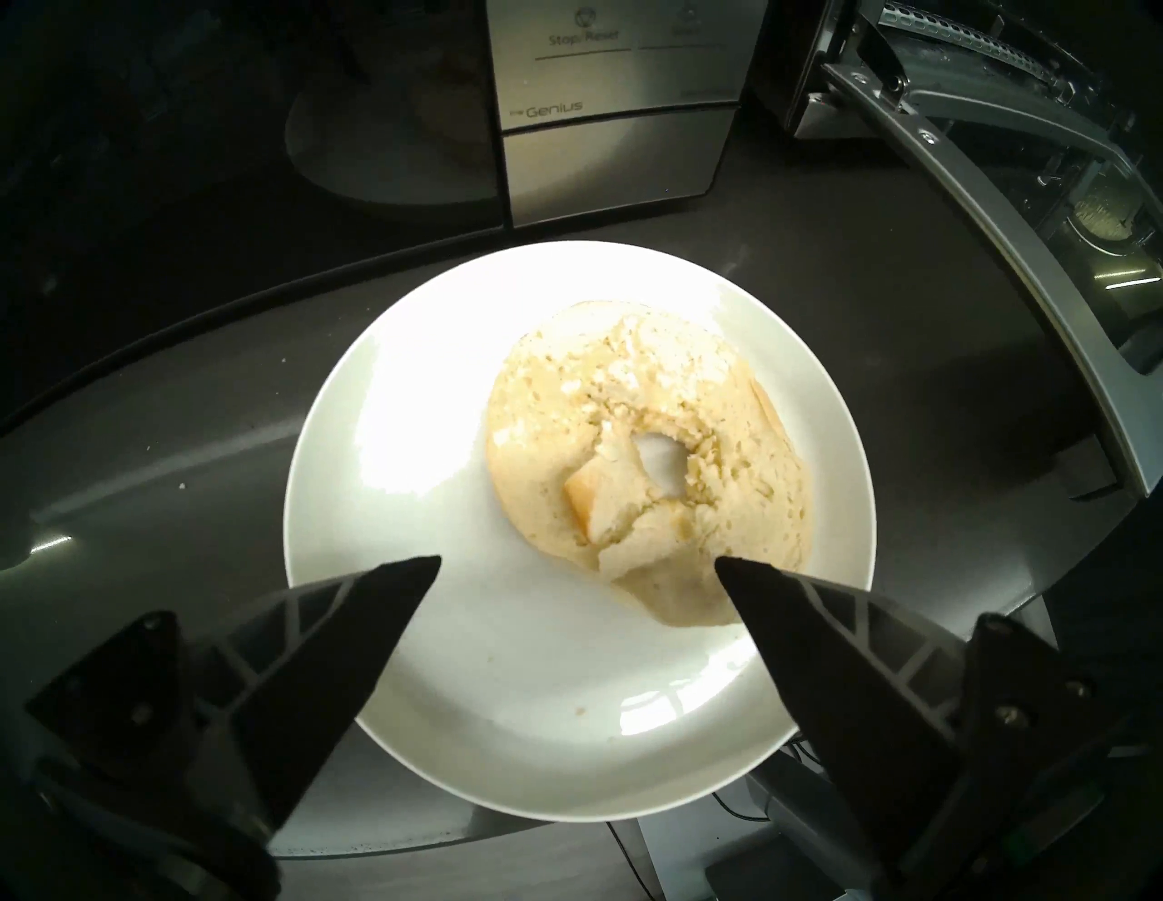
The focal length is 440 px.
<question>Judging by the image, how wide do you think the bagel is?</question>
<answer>about 11.2 centimetres</answer>
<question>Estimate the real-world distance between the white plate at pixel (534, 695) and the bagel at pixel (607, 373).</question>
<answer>about 10.2 centimetres</answer>
